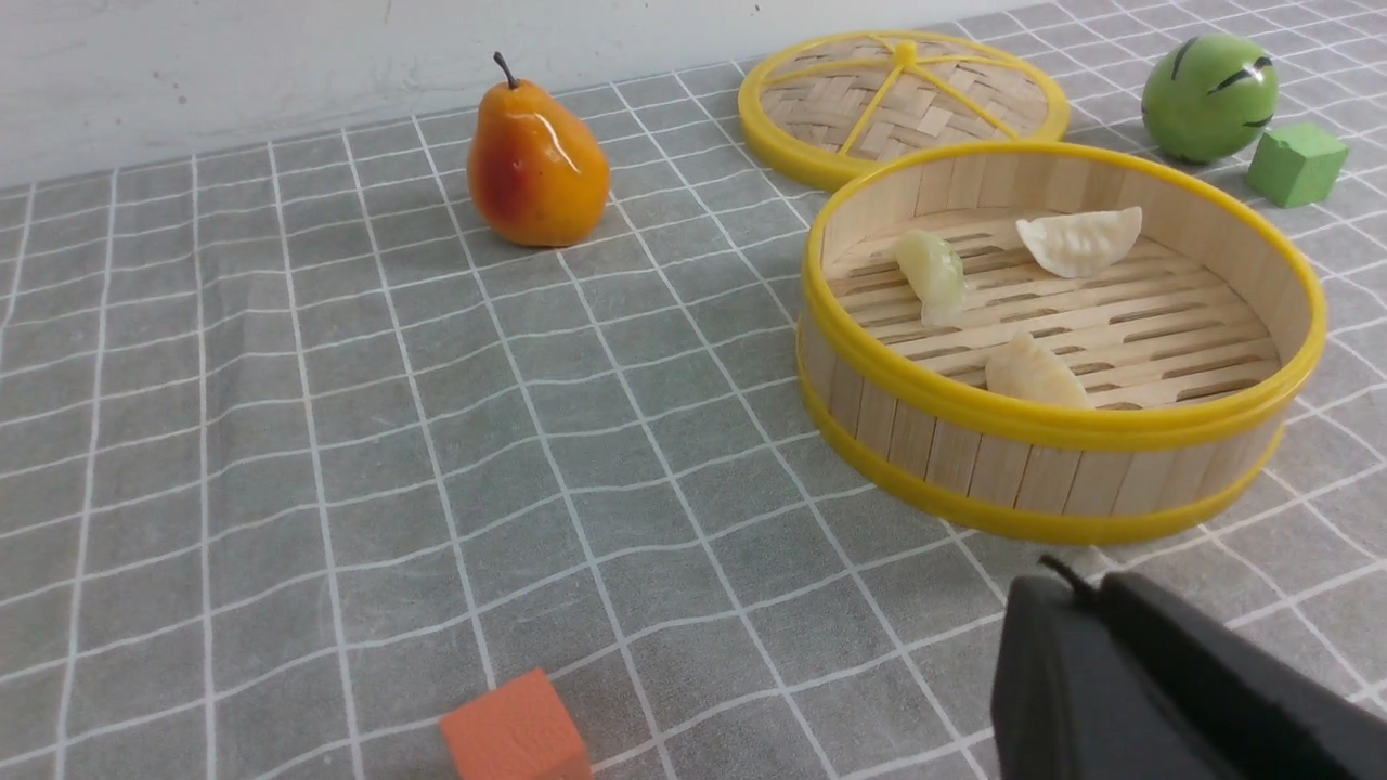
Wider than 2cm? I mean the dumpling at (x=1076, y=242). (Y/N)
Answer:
Y
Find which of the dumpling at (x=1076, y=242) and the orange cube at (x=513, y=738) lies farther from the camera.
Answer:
The dumpling
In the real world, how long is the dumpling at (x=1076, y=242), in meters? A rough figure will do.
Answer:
0.05m
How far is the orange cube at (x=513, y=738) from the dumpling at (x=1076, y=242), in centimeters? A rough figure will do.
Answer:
35cm
